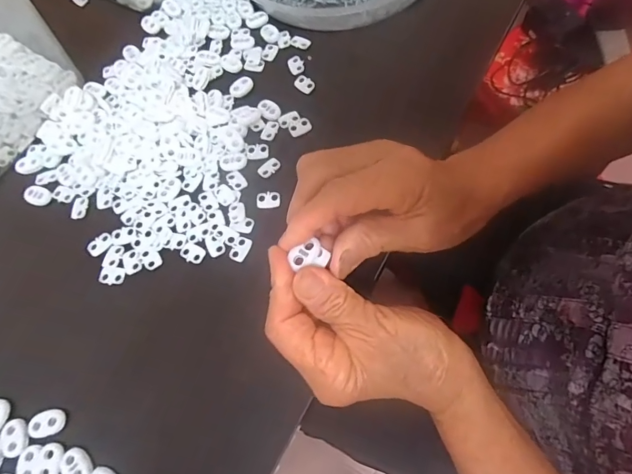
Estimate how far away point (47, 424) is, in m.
0.271
